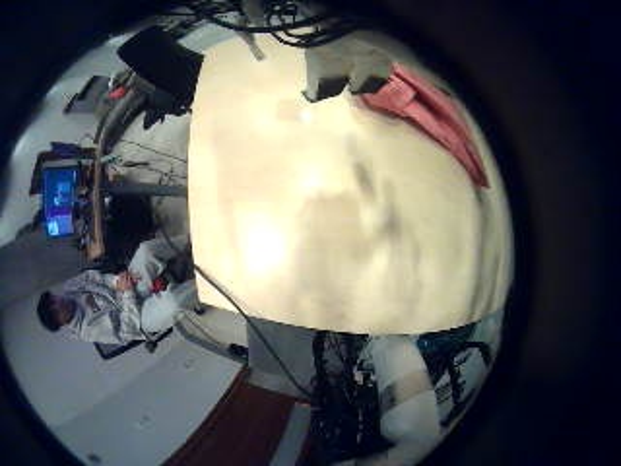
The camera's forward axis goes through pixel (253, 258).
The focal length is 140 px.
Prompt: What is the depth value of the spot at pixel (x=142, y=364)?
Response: 46.4 inches.

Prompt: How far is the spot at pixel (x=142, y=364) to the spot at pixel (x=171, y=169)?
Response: 85.8 inches.

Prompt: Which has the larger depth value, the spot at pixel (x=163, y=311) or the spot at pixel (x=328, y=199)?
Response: The spot at pixel (x=163, y=311).

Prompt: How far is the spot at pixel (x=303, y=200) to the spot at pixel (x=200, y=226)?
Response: 7.5 inches.

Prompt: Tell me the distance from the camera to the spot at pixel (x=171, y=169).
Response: 46.1 inches.

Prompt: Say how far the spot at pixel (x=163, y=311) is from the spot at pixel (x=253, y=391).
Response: 46.4 inches.

